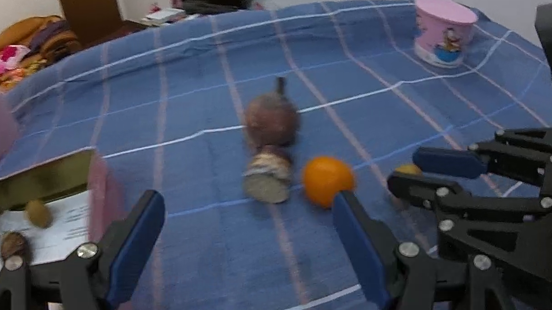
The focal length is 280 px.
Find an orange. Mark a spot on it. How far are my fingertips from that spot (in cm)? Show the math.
Where the fingertips would meet: pixel (246, 194), depth ≈ 13.1 cm
Orange: pixel (327, 175), depth ≈ 17.8 cm
Forward = object depth - fingertip depth = 17.8 - 13.1 = 4.7 cm
Right of the fingertips ≈ 5.4 cm
Down from the fingertips ≈ 0.1 cm
Total distance = √(forward² + right² + down²) = √(4.7² + 5.4² + 0.1²) = 7.2 cm
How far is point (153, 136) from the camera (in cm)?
28.5
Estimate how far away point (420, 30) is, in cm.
33.4
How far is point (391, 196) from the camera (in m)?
0.184
